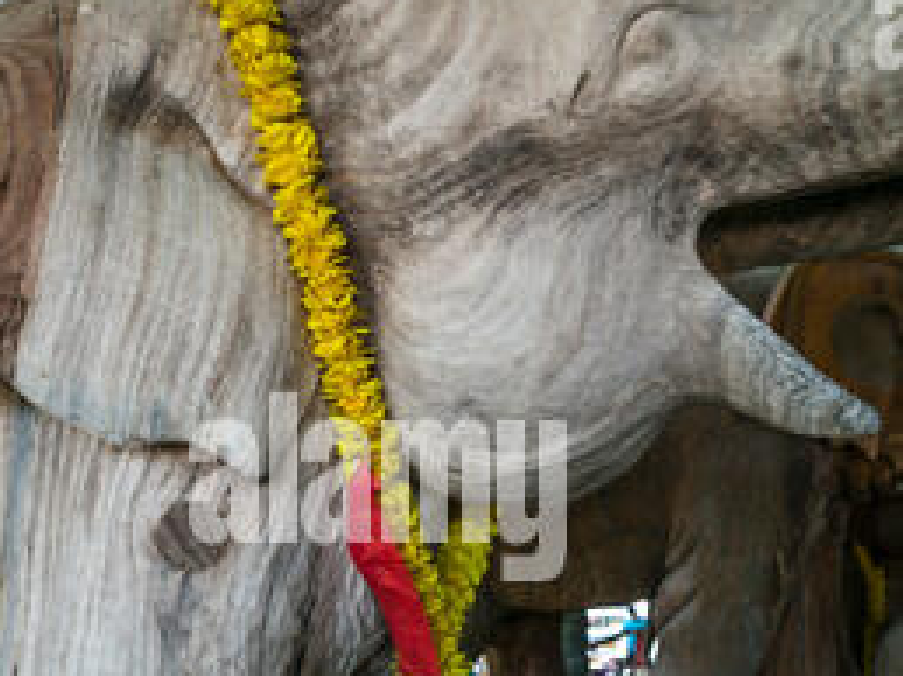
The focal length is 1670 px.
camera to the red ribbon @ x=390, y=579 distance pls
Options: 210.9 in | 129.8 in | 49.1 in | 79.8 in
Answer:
49.1 in
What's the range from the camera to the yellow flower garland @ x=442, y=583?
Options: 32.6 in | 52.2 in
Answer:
52.2 in
